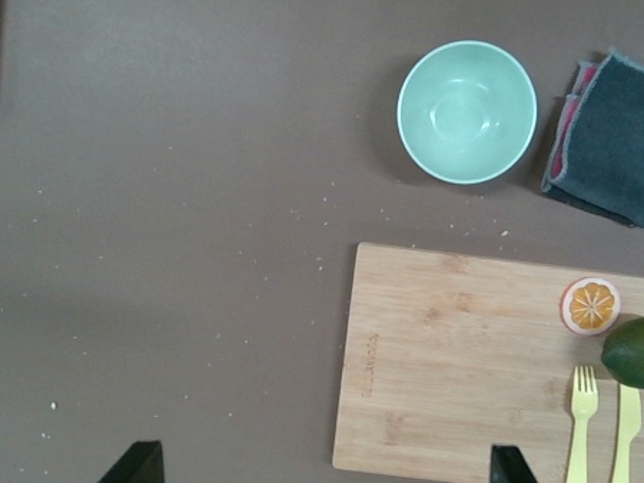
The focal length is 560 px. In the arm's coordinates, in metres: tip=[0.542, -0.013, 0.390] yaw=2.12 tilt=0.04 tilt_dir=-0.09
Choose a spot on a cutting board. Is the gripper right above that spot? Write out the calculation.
Cutting board: pixel (461, 357)
Where the gripper would land: (362, 261)
Gap right in the picture ~ 0.097 m
Gap up in the picture ~ -0.098 m
Picture right, in the arm's axes = (cos(yaw), sin(yaw)) = (cos(2.12), sin(2.12)) = (-0.522, 0.853)
Picture up, in the arm's axes = (-sin(yaw), cos(yaw)) = (-0.853, -0.522)
Move = gap right * picture right + gap up * picture up = 0.097 * (-0.522, 0.853) + (-0.098) * (-0.853, -0.522) = (0.033, 0.134) m
Goal = tip + move = (0.542, -0.013) + (0.033, 0.134) = (0.575, 0.121) m
Length of the move = sqrt(0.033**2 + 0.134**2) = 0.138 m
Lined up (within 0.02 m)? 0.138 >= 0.02, so no
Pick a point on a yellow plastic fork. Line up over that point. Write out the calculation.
Yellow plastic fork: pixel (583, 383)
Where the gripper would land: (362, 261)
Gap right in the picture ~ 0.217 m
Gap up in the picture ~ -0.123 m
Picture right, in the arm's axes = (cos(yaw), sin(yaw)) = (cos(2.12), sin(2.12)) = (-0.522, 0.853)
Picture up, in the arm's axes = (-sin(yaw), cos(yaw)) = (-0.853, -0.522)
Move = gap right * picture right + gap up * picture up = 0.217 * (-0.522, 0.853) + (-0.123) * (-0.853, -0.522) = (-0.008, 0.249) m
Goal = tip + move = (0.542, -0.013) + (-0.008, 0.249) = (0.534, 0.236) m
Length of the move = sqrt((-0.008)**2 + 0.249**2) = 0.249 m
Lined up before moving (within 0.02 m)? 0.249 >= 0.02, so no
